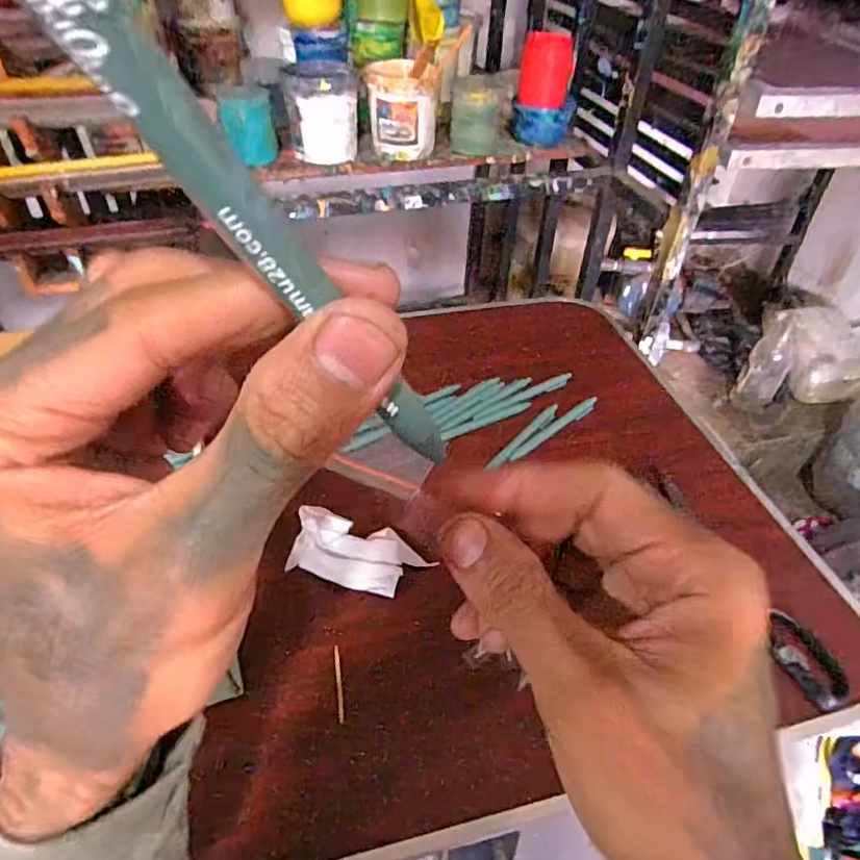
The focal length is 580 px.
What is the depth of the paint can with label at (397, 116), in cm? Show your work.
Edges: (401, 58), (401, 162)
True size ≈ 17.3 cm
Size in pixels = 162 - 58 = 104 px
Distance from the camera = focal length × true size / size in pixels = 580 × 17.3 / 104 = 96.5 cm
